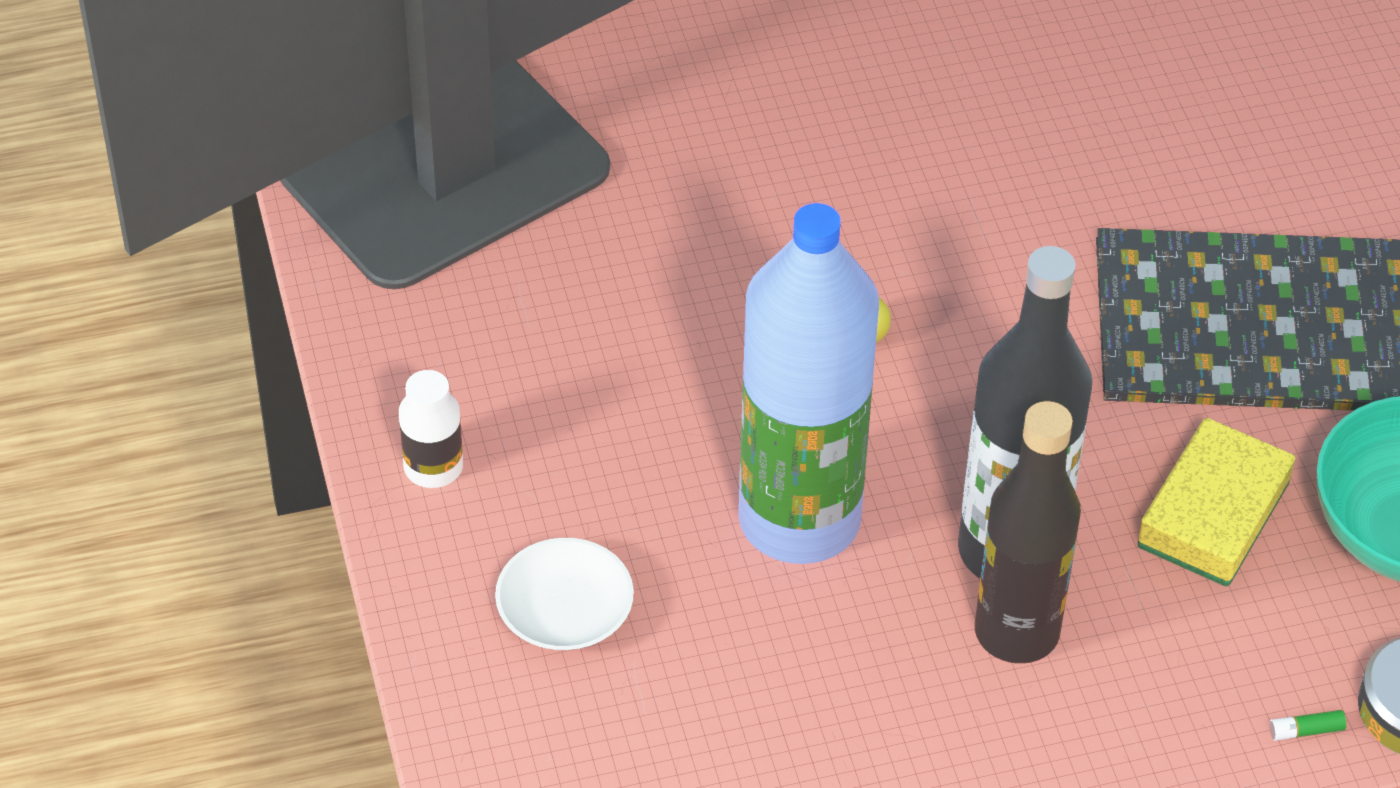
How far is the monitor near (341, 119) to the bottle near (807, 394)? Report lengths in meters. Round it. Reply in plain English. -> The distance from the monitor near (341, 119) to the bottle near (807, 394) is 0.5 m.
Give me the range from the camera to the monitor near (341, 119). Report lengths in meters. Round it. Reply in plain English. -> From where the picture was taken, the monitor near (341, 119) is about 2.4 m away.
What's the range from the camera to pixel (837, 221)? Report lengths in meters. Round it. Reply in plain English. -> Pixel (837, 221) has a depth from the camera of 2.1 m.
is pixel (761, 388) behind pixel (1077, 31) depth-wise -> no
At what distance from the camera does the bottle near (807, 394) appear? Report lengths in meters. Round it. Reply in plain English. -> From the viewpoint of this photo, the bottle near (807, 394) is 2.2 m away.
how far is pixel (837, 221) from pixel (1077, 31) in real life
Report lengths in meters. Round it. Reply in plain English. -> Measured in 3D, the distance from pixel (1077, 31) to pixel (837, 221) is 0.6 m.
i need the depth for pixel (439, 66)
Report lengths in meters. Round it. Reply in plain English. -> Looking through the camera, pixel (439, 66) is about 2.4 m away.
